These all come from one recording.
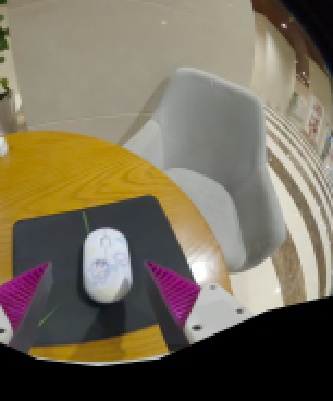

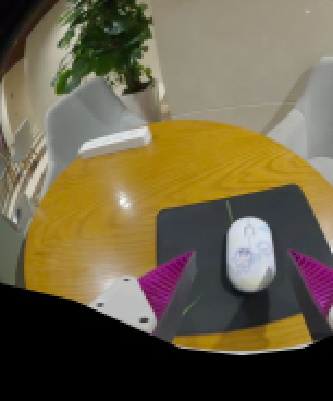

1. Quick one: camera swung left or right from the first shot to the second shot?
left
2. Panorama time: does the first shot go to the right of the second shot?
yes
